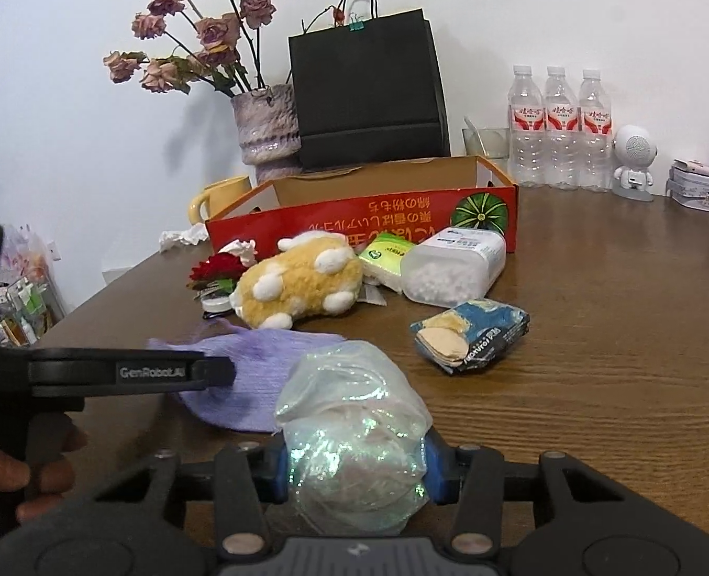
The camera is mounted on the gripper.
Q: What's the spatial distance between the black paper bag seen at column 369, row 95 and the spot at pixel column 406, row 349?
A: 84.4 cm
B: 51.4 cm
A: B
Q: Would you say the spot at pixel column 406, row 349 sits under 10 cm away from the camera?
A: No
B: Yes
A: A
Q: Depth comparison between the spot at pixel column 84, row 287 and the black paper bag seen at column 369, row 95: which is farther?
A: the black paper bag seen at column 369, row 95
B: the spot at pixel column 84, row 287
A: B
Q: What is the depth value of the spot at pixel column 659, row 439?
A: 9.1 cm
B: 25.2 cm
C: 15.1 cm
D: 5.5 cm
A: C
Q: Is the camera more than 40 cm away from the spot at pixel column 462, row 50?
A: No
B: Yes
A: B
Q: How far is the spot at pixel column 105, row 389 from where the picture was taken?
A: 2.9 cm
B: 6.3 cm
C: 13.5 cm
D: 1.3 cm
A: C
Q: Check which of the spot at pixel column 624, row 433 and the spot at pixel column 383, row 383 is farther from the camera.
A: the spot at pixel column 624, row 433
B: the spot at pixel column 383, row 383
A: A
